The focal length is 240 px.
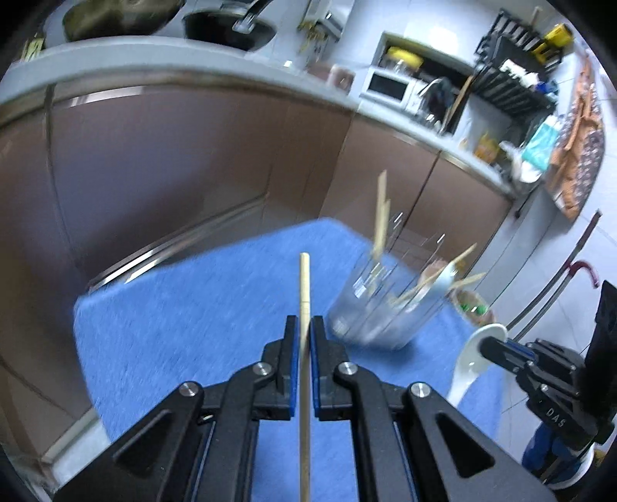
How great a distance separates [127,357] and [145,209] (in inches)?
10.20

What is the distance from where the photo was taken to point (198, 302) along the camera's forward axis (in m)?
0.300

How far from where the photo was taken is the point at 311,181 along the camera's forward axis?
0.985m

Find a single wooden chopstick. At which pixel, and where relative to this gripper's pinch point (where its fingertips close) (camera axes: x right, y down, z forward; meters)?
(305, 286), offset (0.000, -0.020, 0.003)

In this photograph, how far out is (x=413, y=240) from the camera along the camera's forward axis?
1.138 m

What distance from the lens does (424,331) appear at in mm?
379

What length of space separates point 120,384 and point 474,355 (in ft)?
1.146

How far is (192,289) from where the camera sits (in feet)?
1.024

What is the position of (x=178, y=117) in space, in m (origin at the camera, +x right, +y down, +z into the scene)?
(-0.209, -0.235, 0.296)

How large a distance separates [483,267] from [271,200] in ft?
3.334

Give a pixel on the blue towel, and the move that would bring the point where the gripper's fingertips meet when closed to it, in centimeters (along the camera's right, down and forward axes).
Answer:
(185, 331), offset (-15.0, 5.5, 12.8)

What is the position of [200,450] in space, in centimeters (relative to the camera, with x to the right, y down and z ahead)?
(-3.2, 5.9, 4.9)

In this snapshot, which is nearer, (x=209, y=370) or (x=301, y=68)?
(x=209, y=370)

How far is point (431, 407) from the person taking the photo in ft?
0.192

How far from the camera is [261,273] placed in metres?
0.383

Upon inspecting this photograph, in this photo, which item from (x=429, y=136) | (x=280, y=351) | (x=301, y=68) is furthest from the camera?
(x=301, y=68)

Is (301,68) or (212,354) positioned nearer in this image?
(212,354)

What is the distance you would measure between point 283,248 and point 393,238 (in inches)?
35.49

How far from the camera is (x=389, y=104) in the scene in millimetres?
1269
